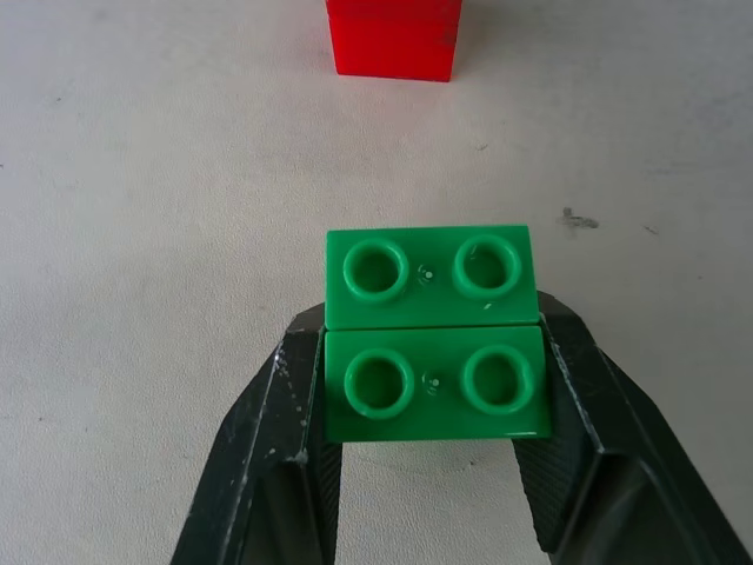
What distance is the green cube near (406, 277) from the camera at? I need it in meters.
=> Approx. 0.074 m.
To grasp the green cube near (406, 277), what opening width is needed? I need it in meters.
=> Approx. 0.017 m.
In the real world, how long is the green cube near (406, 277)? I need it in meters.
=> Approx. 0.034 m.
